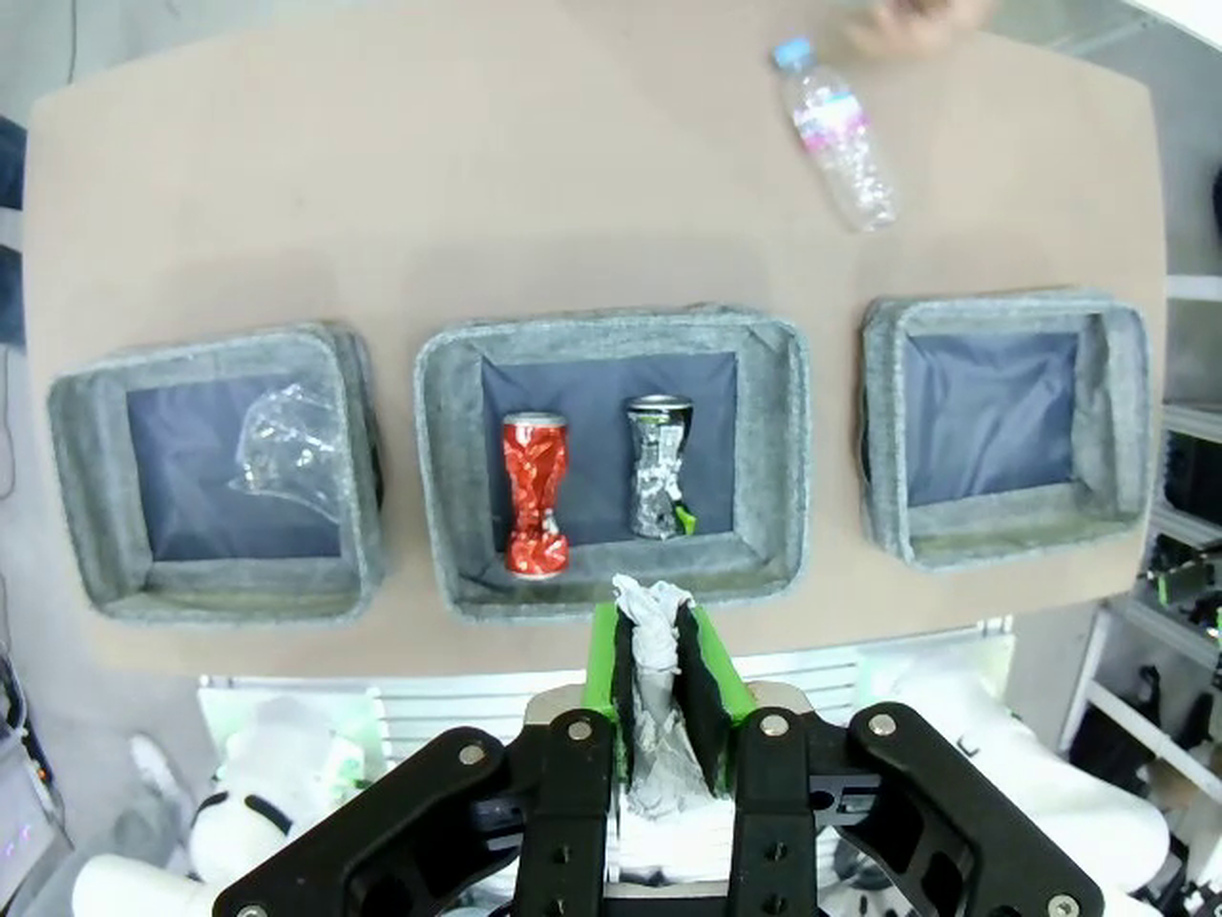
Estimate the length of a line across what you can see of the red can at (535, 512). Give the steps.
True size ≈ 12.9 cm
Endpoints: (534, 413), (536, 579)
Size in pixels = sqrt((536 - 534)^2 + (579 - 413)^2) = 166 px
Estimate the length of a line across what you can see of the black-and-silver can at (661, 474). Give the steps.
True size ≈ 11.3 cm
Endpoints: (659, 394), (663, 537)
Size in pixels = sqrt((663 - 659)^2 + (537 - 394)^2) = 143 px
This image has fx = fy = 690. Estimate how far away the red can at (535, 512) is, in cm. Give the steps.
Depth = focal length * true size / size in pixels = 690 * 12.9 / 166 = 53.6 cm
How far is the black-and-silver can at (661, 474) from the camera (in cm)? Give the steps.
Depth = focal length * true size / size in pixels = 690 * 11.3 / 143 = 54.5 cm
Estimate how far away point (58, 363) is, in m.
0.503
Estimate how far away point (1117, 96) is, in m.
0.533
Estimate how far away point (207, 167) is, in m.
0.485
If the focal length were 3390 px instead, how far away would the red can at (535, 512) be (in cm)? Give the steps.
Depth = focal length * true size / size in pixels = 3390 * 12.9 / 166 = 263.4 cm
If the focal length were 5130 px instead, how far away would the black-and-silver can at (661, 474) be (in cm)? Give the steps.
Depth = focal length * true size / size in pixels = 5130 * 11.3 / 143 = 405.4 cm
